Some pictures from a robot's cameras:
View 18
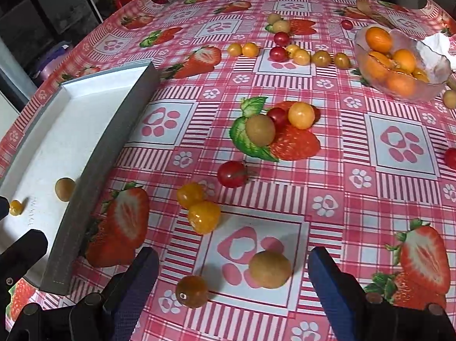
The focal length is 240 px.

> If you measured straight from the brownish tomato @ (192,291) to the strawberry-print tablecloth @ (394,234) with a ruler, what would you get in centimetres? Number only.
15.0
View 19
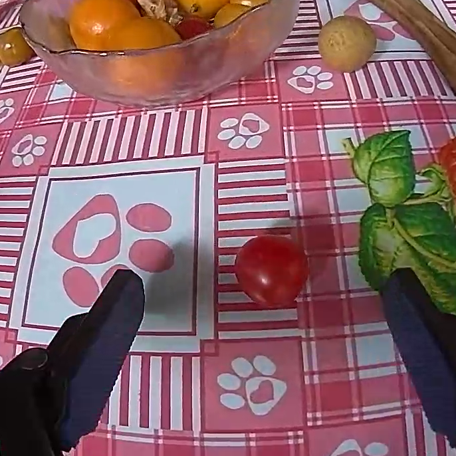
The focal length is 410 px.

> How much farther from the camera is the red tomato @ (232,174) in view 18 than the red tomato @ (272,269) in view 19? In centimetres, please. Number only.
6.7
